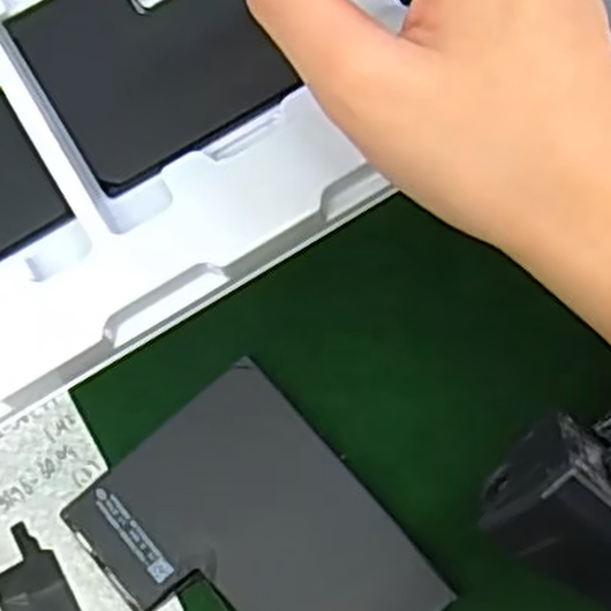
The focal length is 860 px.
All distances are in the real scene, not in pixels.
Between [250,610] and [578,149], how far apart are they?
0.475 ft

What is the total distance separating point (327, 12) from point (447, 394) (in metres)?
0.109

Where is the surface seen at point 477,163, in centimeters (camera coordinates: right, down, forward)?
(3.6, -3.0, 18.1)

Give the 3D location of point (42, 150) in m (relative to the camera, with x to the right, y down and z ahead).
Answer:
(-0.076, -0.045, 0.271)

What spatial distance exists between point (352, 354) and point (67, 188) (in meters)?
0.096

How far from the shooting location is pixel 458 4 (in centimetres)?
17.5

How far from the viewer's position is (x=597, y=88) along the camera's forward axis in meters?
0.182

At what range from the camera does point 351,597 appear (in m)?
0.226

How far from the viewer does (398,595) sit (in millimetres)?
223

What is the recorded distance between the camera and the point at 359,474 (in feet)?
0.782

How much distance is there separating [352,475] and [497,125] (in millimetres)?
106

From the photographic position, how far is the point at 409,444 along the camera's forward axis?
0.787 feet

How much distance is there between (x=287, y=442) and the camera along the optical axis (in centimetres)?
24.2

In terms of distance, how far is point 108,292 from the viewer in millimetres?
256

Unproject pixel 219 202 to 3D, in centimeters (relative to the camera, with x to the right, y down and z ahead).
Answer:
(-2.4, -3.0, 26.1)

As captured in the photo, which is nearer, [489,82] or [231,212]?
[489,82]

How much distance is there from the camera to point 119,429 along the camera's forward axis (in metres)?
0.258

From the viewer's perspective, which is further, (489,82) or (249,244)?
(249,244)

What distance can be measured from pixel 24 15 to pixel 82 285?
3.86 inches

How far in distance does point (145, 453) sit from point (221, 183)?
0.082 meters

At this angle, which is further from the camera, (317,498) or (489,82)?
(317,498)
